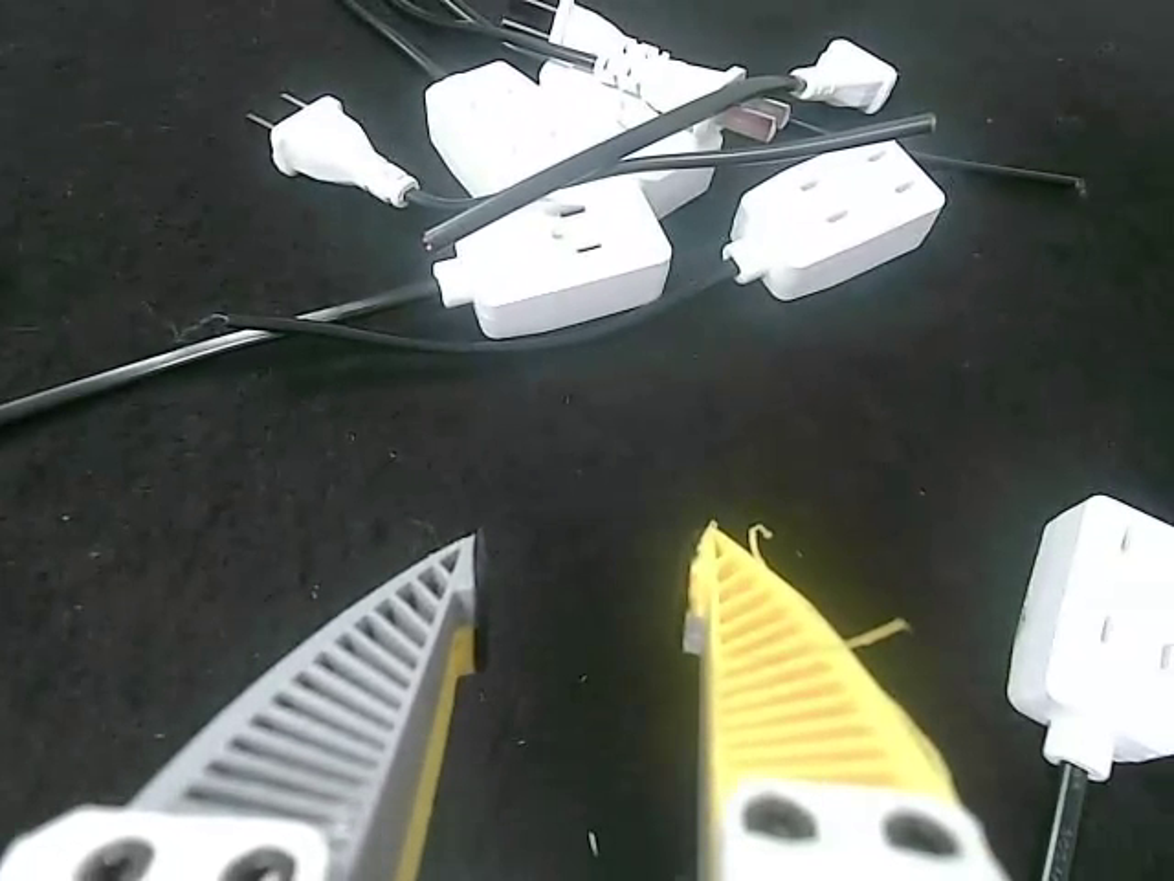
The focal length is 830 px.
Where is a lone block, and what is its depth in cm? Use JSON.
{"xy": [1108, 634], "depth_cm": 16.5}
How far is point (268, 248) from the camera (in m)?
0.216
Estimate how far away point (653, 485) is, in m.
0.193
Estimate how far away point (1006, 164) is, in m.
0.256
